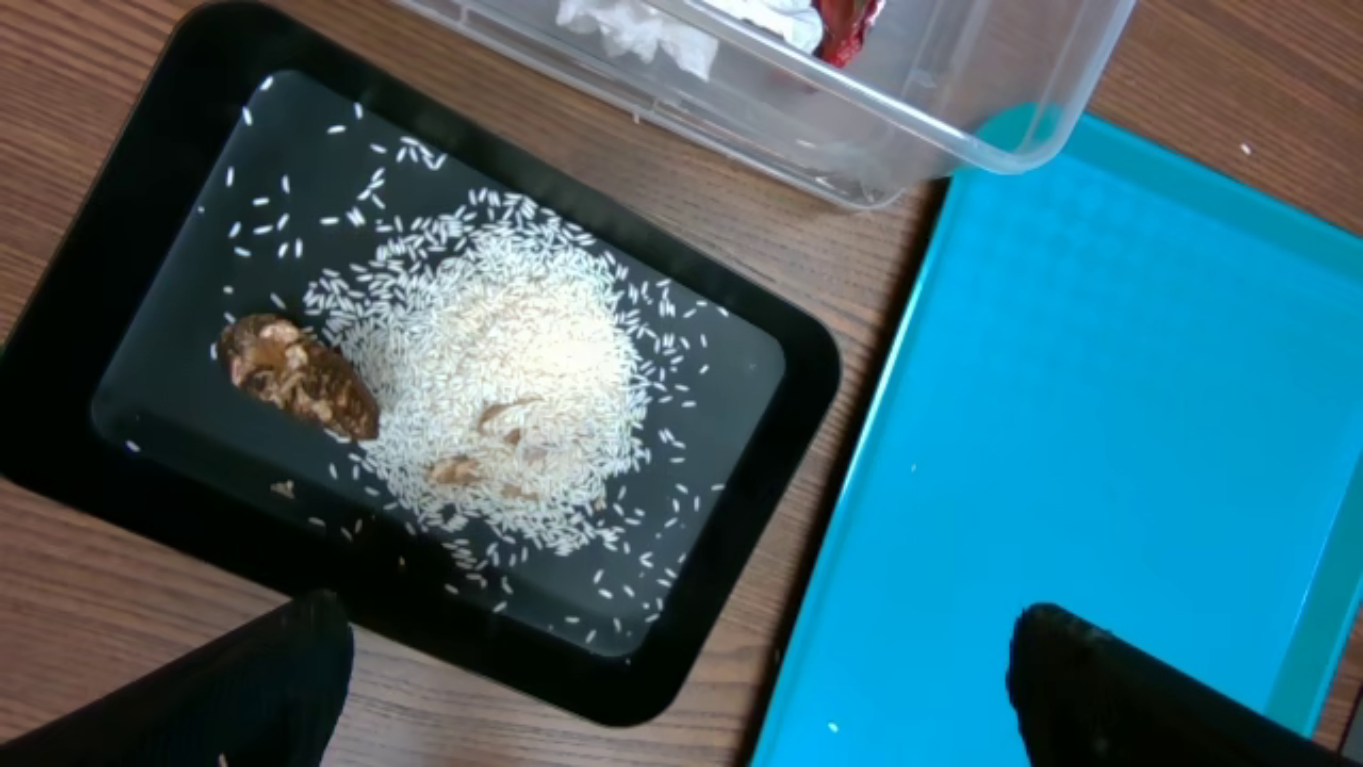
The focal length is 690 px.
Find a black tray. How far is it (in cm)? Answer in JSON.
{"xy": [128, 299], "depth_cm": 26.2}
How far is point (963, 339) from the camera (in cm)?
33.0
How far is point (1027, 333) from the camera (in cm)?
33.5
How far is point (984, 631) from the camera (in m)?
0.345
